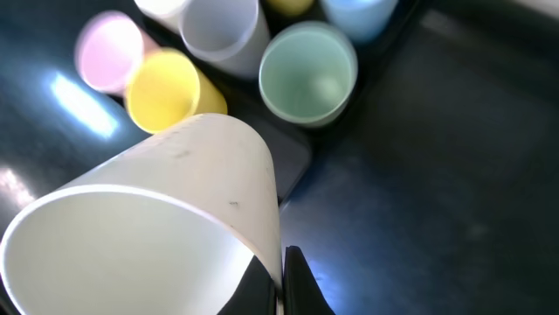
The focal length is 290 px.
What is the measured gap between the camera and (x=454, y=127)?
264mm

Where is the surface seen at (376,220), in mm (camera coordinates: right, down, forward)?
(95, 58, 276)

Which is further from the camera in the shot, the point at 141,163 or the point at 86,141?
the point at 86,141

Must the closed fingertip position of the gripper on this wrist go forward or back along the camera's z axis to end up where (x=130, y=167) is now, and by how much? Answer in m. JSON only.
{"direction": "back", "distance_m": 0.021}

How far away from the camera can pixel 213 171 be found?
0.087 metres

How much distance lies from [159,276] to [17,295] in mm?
48

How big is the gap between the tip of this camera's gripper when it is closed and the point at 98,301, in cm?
6.8

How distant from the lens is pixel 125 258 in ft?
0.388

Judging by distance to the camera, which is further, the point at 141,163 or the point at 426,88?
the point at 426,88

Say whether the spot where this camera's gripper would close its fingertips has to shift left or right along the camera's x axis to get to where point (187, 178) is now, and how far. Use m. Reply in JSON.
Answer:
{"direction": "left", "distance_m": 0.024}

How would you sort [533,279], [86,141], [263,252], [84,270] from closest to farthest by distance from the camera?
[263,252], [84,270], [533,279], [86,141]

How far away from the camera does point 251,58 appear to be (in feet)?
0.835

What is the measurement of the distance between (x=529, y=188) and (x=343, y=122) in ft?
0.558

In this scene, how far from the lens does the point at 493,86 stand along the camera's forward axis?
10.14 inches

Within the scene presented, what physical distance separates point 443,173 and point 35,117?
0.515 meters

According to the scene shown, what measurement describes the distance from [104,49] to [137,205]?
224 mm

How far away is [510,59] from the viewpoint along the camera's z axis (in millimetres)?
256

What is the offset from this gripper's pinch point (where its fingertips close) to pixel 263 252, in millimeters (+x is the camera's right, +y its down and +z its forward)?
(-4, -11, -25)

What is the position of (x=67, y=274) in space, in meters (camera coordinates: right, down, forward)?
(-0.074, 0.040, 0.099)

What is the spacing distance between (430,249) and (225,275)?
212 mm

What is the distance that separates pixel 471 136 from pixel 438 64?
0.074 m

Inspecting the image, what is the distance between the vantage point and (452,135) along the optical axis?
10.39 inches

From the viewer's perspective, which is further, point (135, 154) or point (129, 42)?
point (129, 42)

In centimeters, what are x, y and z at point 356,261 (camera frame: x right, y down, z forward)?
(7.7, 9.8, 27.8)

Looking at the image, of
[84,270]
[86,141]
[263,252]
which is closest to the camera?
[263,252]

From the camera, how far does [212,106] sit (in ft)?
0.900

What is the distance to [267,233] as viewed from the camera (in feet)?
0.269
